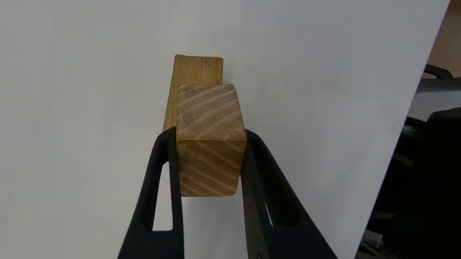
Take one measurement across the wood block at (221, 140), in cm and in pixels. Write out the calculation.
Actual size ≈ 2.5 cm
Edges: (176, 140), (246, 140)
Size in pixels = 246 - 176 = 70 px
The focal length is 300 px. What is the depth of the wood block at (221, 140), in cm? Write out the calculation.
Distance from the camera = focal length * actual size / size in pixels = 300 * 2.5 / 70 = 10.7 cm
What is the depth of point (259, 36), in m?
0.212
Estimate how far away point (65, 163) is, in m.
0.225
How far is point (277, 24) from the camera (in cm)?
21.1
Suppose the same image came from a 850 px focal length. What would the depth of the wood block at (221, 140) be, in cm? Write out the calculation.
Distance from the camera = focal length * actual size / size in pixels = 850 * 2.5 / 70 = 30.4 cm
